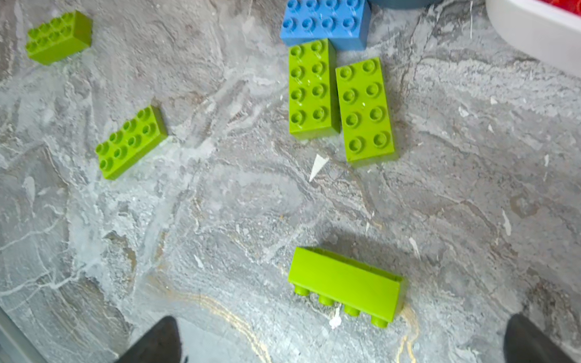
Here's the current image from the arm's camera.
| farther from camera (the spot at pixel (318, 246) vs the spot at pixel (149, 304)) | The spot at pixel (149, 304) |
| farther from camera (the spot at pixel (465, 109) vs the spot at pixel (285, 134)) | The spot at pixel (285, 134) |
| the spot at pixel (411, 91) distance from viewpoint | 227mm |
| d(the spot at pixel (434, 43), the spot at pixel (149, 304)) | 276mm |
